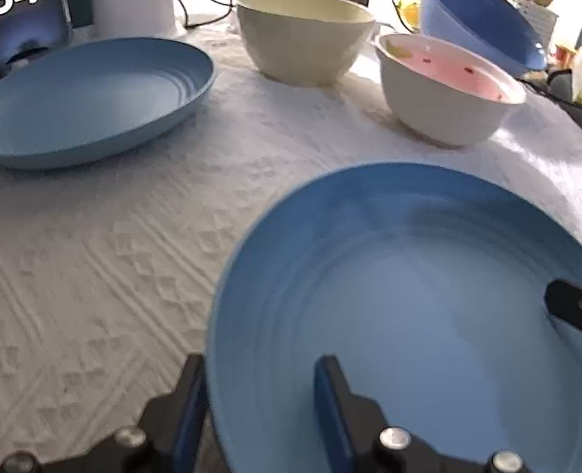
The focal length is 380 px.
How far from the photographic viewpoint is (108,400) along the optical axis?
11.7 centimetres

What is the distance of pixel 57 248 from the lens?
159 mm

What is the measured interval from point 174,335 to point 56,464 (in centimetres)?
7.8

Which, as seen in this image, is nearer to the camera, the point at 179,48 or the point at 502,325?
the point at 502,325

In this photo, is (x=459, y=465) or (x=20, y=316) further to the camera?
(x=20, y=316)

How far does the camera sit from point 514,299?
0.163m

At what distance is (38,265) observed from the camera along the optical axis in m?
0.151

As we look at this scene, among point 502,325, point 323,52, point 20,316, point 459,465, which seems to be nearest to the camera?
point 459,465

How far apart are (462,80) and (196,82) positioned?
0.722 ft

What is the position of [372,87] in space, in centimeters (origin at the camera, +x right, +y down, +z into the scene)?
(7.4, -13.4, 31.8)

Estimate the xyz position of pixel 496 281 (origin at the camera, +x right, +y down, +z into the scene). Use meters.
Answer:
(0.103, 0.020, 0.170)

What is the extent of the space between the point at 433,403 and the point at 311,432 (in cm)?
5.0

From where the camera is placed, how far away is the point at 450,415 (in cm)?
12.5

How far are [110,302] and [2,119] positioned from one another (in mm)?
196

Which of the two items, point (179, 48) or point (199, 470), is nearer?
point (199, 470)

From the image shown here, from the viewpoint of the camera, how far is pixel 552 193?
0.250m

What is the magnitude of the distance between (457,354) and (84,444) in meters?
0.150

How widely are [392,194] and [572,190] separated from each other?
0.682 feet

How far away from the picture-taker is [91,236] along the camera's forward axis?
6.58 inches

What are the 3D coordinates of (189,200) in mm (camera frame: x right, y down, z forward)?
(-52, -19, 191)

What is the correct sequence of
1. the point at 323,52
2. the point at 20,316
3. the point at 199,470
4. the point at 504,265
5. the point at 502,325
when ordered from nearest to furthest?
the point at 199,470
the point at 20,316
the point at 502,325
the point at 504,265
the point at 323,52

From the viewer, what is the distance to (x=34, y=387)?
113 mm

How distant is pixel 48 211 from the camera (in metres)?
0.174
